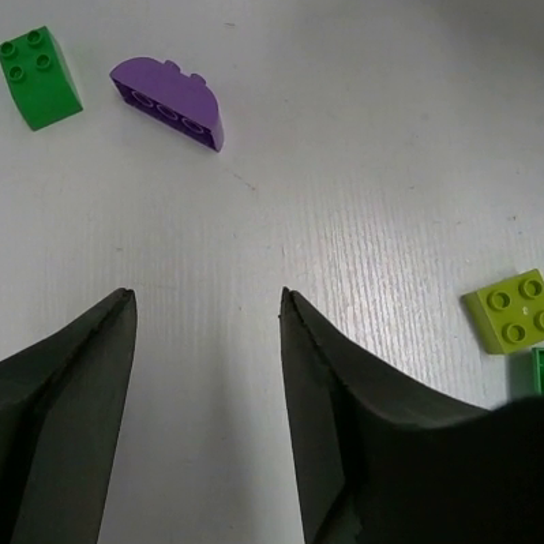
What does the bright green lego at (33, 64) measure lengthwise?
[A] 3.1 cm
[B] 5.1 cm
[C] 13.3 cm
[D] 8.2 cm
[B]
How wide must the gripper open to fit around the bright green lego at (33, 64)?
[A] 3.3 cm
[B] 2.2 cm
[A]
